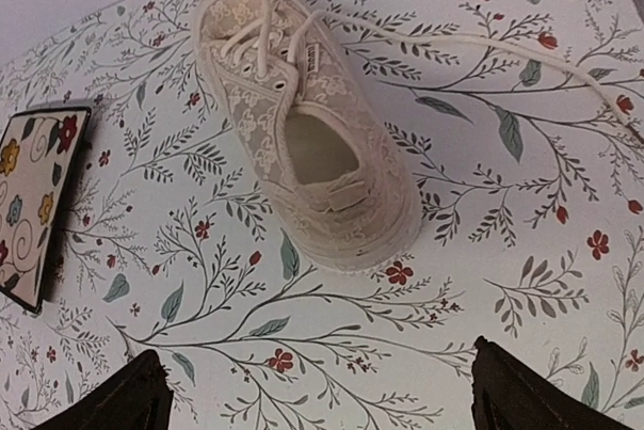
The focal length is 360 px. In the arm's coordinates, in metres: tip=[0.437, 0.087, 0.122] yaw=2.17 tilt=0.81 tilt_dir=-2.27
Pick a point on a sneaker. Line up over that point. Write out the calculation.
Sneaker: pixel (338, 185)
Spot straight below the gripper: (373, 338)
Error right in the image ≈ 0.002 m
Error up in the image ≈ 0.064 m
Image right, in the arm's axes = (cos(yaw), sin(yaw)) = (cos(2.17), sin(2.17)) = (-0.564, 0.826)
Image up, in the arm's axes = (-sin(yaw), cos(yaw)) = (-0.826, -0.564)
Move = error right × image right + error up × image up = 0.002 × (-0.564, 0.826) + 0.064 × (-0.826, -0.564) = (-0.054, -0.034) m
Goal = tip + move = (0.437, 0.087) + (-0.054, -0.034) = (0.383, 0.053) m
Length of the move = √((-0.054)² + (-0.034)²) = 0.064 m
Lined up to begin with (within 0.02 m)? 0.064 ≥ 0.02, so no
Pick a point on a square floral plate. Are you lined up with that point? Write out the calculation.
Square floral plate: pixel (34, 156)
Spot straight below the gripper: (373, 338)
Error right in the image ≈ -0.365 m
Error up in the image ≈ 0.167 m
Image right, in the arm's axes = (cos(yaw), sin(yaw)) = (cos(2.17), sin(2.17)) = (-0.564, 0.826)
Image up, in the arm's axes = (-sin(yaw), cos(yaw)) = (-0.826, -0.564)
Move = error right × image right + error up × image up = -0.365 × (-0.564, 0.826) + 0.167 × (-0.826, -0.564) = (0.068, -0.396) m
Goal = tip + move = (0.437, 0.087) + (0.068, -0.396) = (0.505, -0.309) m
Length of the move = √(0.068² + (-0.396)²) = 0.402 m
Lined up (within 0.02 m)? 0.402 ≥ 0.02, so no
